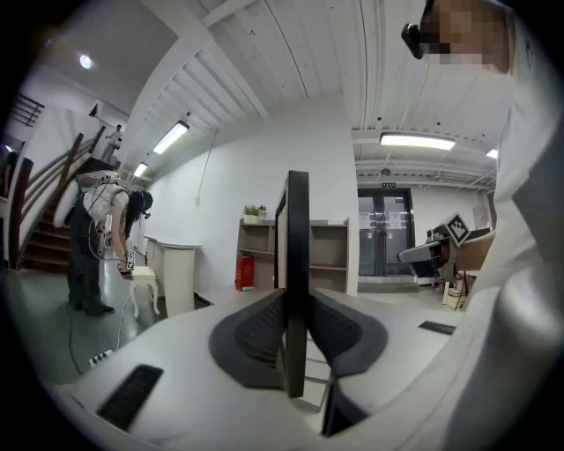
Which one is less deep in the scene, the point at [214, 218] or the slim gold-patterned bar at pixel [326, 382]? Not in frame
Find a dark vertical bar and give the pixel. [298, 264]
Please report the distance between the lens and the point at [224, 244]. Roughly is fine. 4ft
